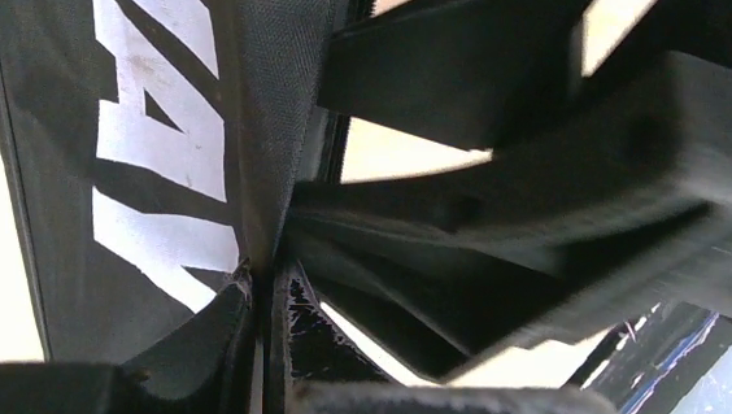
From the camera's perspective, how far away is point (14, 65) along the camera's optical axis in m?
0.164

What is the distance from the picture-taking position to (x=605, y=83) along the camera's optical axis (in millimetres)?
123

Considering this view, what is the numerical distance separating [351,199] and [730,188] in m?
0.066

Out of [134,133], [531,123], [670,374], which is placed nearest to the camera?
[531,123]

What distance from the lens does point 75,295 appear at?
20.2cm

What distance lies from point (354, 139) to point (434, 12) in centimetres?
10.5

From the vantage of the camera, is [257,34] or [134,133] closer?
[257,34]

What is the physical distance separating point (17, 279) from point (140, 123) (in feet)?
0.262

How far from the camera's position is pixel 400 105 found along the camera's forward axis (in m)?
0.174

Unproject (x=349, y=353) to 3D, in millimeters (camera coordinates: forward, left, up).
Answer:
(88, 3, -23)

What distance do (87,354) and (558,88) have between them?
195mm

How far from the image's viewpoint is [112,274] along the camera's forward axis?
203mm

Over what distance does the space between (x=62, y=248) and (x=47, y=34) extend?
0.076m

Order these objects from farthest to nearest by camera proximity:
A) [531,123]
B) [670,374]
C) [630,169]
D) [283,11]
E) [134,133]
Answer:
[670,374] > [134,133] > [531,123] > [283,11] > [630,169]

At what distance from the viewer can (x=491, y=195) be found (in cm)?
9.8

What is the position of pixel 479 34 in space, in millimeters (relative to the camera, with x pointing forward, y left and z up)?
(150, -30, 46)

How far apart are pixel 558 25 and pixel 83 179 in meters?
0.157

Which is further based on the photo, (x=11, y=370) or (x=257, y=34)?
(x=257, y=34)

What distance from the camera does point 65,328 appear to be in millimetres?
207

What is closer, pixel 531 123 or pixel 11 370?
pixel 11 370

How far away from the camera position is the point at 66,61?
0.167 m

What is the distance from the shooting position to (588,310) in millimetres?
99

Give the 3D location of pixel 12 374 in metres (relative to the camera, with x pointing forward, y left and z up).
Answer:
(0.032, 0.021, -0.010)
